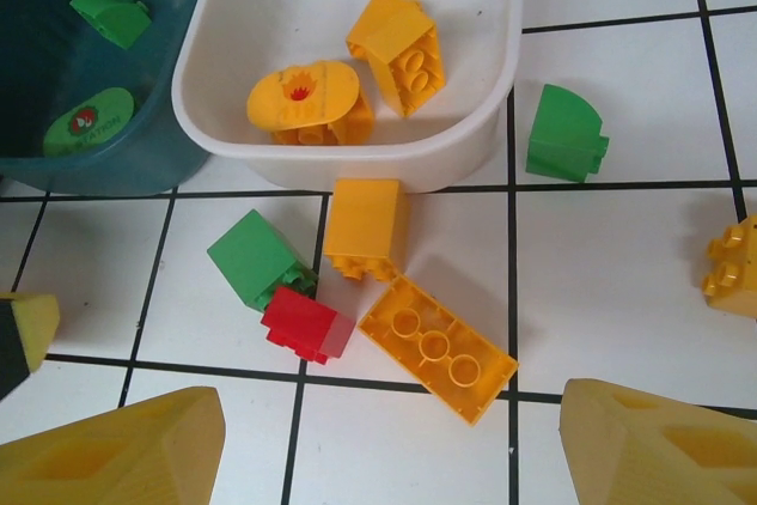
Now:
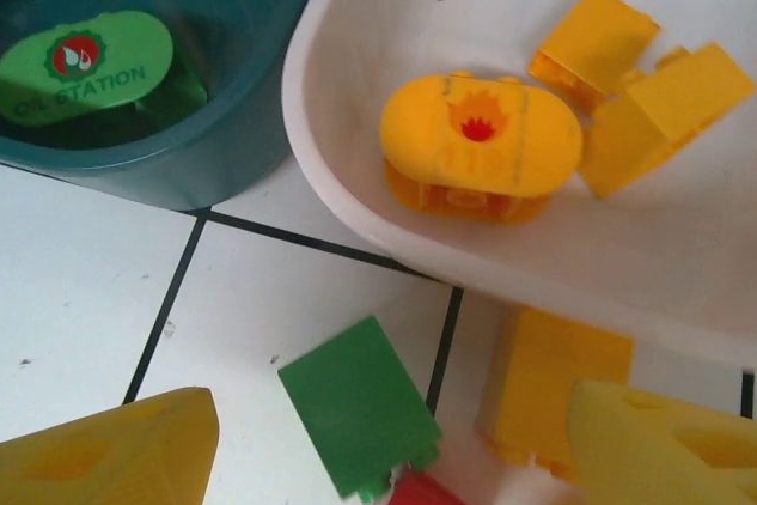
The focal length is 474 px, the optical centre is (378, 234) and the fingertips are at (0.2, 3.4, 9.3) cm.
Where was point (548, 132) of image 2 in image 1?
[338, 83]
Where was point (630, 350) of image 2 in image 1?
[400, 188]
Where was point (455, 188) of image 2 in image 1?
[293, 130]
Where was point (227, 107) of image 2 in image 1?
[146, 112]
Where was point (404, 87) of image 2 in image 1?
[259, 84]
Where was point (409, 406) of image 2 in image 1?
[278, 249]
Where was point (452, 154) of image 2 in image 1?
[287, 111]
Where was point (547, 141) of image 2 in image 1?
[338, 88]
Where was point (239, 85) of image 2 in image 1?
[151, 99]
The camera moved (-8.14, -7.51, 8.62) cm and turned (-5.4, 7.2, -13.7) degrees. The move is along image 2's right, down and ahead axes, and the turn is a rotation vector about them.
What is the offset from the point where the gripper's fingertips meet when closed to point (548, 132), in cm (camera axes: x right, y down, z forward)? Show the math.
In image 1: (338, 83)
Lens distortion: small
Without the rotation = (338, 83) rotated by (5.4, -7.2, 13.7) degrees = (320, 17)
Parallax in x = 320 - 548 = -228 px
Pixels from centre = 320 - 378 = -58 px
Depth = (focal length * move right - pixels from centre * move ahead) / parallax = (474 * (-8.14) - (-58) * 8.62) / (-228) = (-3858.36 - (-499.96)) / (-228) = -3358.4 / (-228) = 14.7 cm
Right of the camera = (x - centre x) * depth / focal length = (548 - 378) * 14.7 / 474 = 5.3 cm
Down from the camera = (y - centre y) * depth / focal length = (132 - 234) * 14.7 / 474 = -3.2 cm
From the fingertips = (right, down, depth) - fingertips = (5.3, -3.2, 14.7) - (0.2, 3.4, 9.3) = (5.1, -6.6, 5.4) cm
Would closing now pinch that exact spot? no
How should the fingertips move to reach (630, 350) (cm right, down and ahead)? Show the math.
In image 1: (400, 188)
Lens distortion: small
Without the rotation = (400, 188) rotated by (5.4, -7.2, 13.7) degrees = (357, 142)
Parallax in x = 357 - 630 = -273 px
Pixels from centre = 357 - 378 = -21 px
Depth = (focal length * move right - pixels from centre * move ahead) / parallax = (474 * (-8.14) - (-21) * 8.62) / (-273) = (-3858.36 - (-181.02)) / (-273) = -3677.34 / (-273) = 13.5 cm
Right of the camera = (x - centre x) * depth / focal length = (630 - 378) * 13.5 / 474 = 7.2 cm
Down from the camera = (y - centre y) * depth / focal length = (350 - 234) * 13.5 / 474 = 3.3 cm
From the fingertips = (right, down, depth) - fingertips = (7.2, 3.3, 13.5) - (0.2, 3.4, 9.3) = (7.0, -0.1, 4.2) cm
Would closing now pinch that exact spot? no
